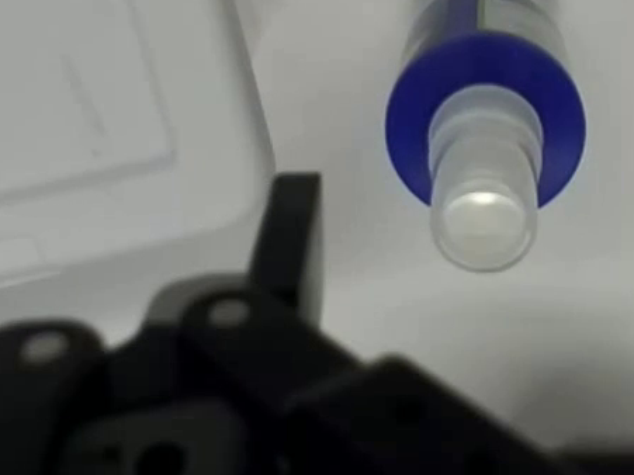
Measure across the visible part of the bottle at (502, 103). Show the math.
Actual span ≈ 5.0 cm
Edge pixels: (385, 134), (574, 85)
Span in pixels = √((574 - 385)² + (134 - 85)²) = 195 px
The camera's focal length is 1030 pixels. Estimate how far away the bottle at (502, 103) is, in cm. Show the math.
Depth = focal length · actual span / span in pixels = 1030 · 5.0 / 195 = 26.4 cm
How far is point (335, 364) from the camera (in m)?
0.103
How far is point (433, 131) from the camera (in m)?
0.251
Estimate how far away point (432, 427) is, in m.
0.089
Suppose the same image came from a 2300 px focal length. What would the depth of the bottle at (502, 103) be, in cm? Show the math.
Depth = focal length · actual span / span in pixels = 2300 · 5.0 / 195 = 59.0 cm
